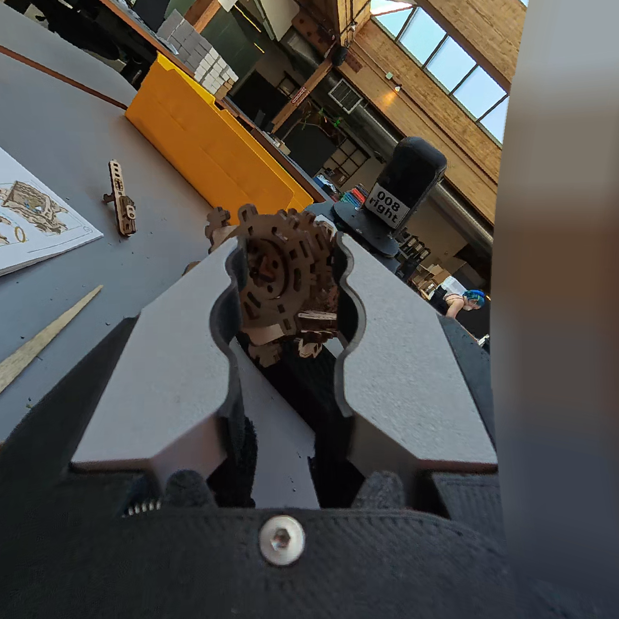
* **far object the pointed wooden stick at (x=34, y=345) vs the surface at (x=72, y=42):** The surface at (x=72, y=42)
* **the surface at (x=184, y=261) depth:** 14.0 in
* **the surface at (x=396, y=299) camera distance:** 4.0 in
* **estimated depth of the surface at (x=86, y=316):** 8.3 in
